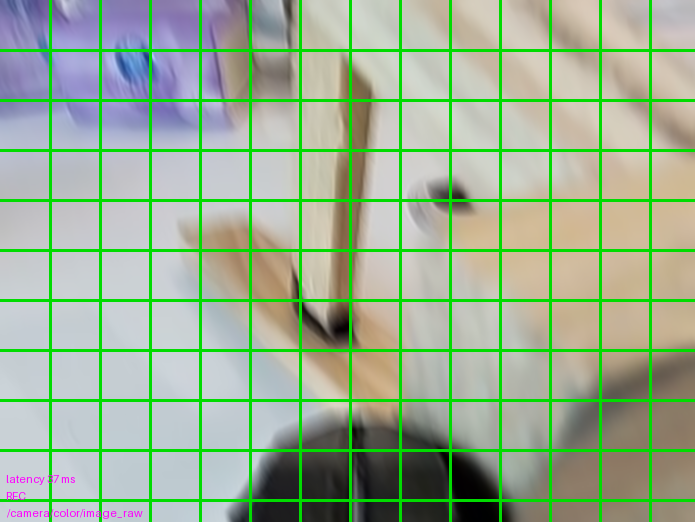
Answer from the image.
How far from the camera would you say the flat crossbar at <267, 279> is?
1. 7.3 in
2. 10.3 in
2.
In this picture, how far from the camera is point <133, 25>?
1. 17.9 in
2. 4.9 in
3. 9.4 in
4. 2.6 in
1.
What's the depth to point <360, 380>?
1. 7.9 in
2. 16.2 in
1.
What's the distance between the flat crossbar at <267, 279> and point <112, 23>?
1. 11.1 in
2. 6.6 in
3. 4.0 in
1.
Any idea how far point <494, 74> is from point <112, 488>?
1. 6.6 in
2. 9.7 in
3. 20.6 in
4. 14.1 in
1.
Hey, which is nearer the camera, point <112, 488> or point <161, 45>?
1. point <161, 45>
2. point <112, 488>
2.
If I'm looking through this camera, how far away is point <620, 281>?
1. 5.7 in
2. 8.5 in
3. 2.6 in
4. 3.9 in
3.
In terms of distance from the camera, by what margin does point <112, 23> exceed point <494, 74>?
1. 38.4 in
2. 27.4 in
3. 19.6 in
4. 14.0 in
4.
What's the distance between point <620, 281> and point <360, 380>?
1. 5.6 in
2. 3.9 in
1.
